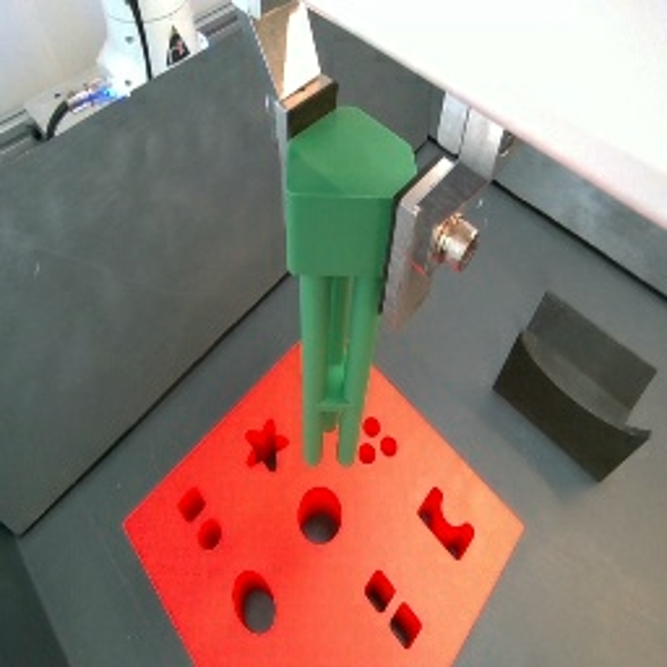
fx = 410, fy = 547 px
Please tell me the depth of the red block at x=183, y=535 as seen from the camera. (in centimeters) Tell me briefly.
31.6 cm from the camera.

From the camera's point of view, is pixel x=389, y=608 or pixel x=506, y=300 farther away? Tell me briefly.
Pixel x=506, y=300 lies farther out.

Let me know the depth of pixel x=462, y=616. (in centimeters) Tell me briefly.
Looks like 29.2 cm.

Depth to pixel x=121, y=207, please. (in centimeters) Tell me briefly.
Estimated at 39.2 cm.

